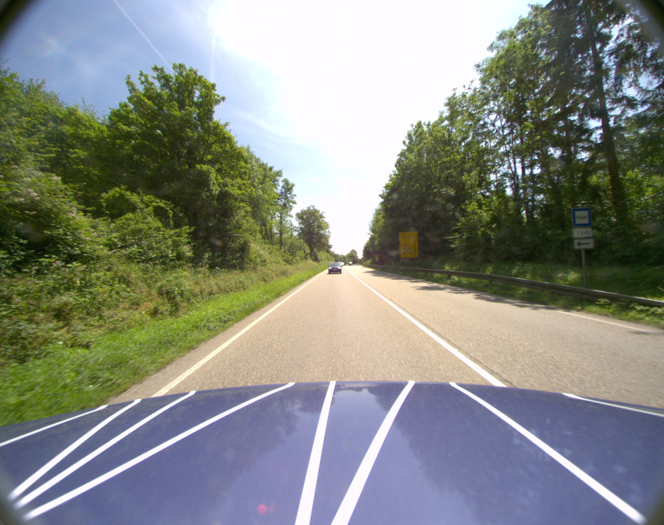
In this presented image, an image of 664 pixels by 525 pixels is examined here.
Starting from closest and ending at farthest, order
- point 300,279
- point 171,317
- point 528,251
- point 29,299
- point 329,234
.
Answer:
point 29,299 → point 171,317 → point 528,251 → point 300,279 → point 329,234

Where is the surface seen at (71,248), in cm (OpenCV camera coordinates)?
(-722, -46, 643)

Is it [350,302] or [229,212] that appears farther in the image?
[229,212]

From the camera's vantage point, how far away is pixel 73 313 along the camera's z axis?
5.64m

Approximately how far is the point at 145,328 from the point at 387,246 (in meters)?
44.3

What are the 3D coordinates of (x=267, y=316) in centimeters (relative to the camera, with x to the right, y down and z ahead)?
(-209, 163, 741)

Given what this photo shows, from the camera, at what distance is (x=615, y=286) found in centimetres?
836

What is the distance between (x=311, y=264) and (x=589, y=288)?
153ft

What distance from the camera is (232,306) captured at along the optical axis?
7974 mm

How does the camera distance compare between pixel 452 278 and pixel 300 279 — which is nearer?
pixel 452 278

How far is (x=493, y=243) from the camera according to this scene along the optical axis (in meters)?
16.7

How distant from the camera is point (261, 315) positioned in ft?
25.0

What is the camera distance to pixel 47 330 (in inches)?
198

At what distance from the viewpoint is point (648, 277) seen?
8.16 m

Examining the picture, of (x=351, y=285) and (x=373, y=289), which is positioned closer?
(x=373, y=289)

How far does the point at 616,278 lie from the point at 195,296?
16731mm

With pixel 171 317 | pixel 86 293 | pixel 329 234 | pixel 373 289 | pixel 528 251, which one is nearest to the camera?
pixel 86 293

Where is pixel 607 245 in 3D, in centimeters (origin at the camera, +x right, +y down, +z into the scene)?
(1167, -83, 992)

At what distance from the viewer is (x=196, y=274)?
40.1ft

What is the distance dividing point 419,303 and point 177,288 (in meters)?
9.30

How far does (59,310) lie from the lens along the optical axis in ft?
17.6

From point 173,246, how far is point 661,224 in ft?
71.6

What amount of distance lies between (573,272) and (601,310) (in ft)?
19.3
